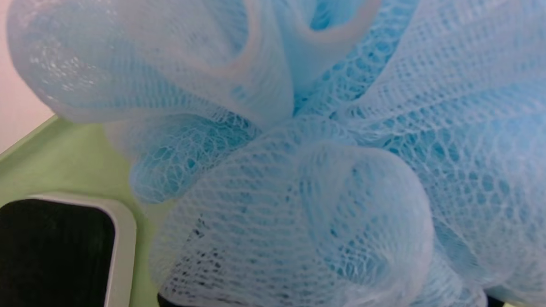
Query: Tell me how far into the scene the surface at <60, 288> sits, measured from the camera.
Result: ~14.6 cm
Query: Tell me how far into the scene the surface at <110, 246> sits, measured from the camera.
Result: ~15.0 cm
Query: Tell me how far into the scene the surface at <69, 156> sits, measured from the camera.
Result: ~18.3 cm
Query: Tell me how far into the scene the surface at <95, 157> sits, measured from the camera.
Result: ~18.2 cm
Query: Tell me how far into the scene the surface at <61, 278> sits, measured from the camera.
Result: ~14.6 cm
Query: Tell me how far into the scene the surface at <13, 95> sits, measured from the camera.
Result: ~19.3 cm
